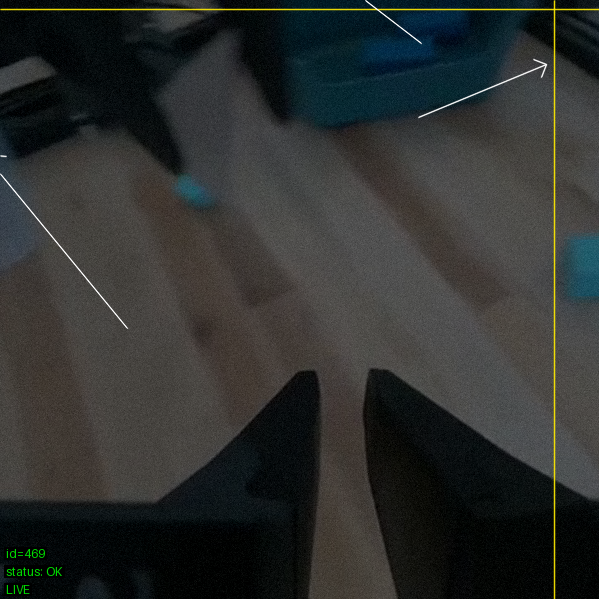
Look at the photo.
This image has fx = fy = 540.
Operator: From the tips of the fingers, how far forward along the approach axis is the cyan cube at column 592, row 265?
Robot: 22.6 centimetres
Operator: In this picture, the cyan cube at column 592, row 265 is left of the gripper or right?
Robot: right
